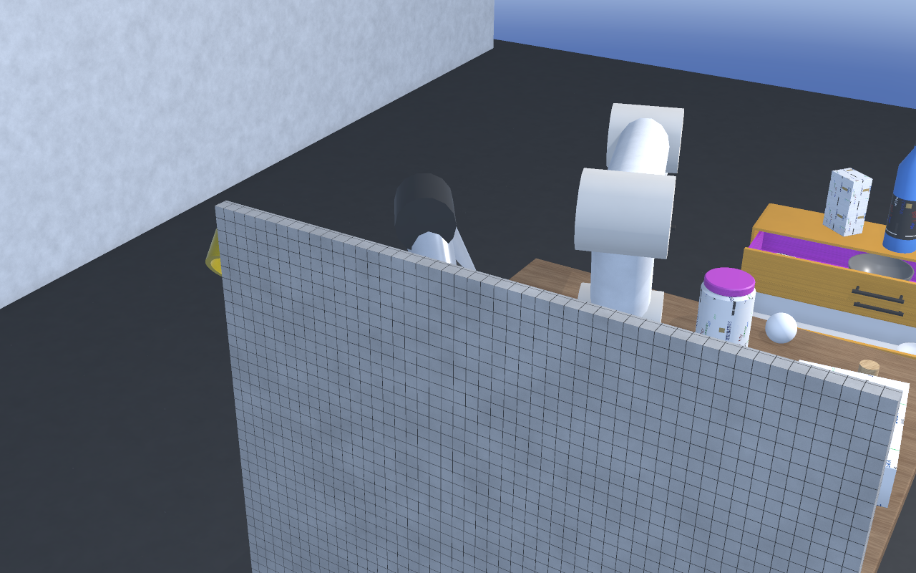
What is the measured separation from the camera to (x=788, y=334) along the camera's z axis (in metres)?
1.836

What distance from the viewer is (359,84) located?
17.708 ft

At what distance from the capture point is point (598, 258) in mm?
1452

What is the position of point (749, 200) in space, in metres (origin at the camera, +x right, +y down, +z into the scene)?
(1.225, -0.362, 4.583)

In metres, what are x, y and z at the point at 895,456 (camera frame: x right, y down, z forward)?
(0.590, 0.229, 1.471)

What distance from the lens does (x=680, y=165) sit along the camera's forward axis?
4.938 metres

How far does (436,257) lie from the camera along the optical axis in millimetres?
1472

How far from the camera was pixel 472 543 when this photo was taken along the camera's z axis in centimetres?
131.8

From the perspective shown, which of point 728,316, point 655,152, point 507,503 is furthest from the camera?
point 728,316

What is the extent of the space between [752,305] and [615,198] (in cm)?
52.4

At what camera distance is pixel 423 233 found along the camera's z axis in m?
1.476

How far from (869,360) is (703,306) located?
0.272 m

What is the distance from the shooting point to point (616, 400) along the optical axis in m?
1.119

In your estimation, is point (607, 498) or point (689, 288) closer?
point (607, 498)

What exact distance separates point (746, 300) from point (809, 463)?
768mm

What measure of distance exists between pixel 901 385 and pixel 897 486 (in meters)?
0.178

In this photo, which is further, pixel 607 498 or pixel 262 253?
pixel 262 253
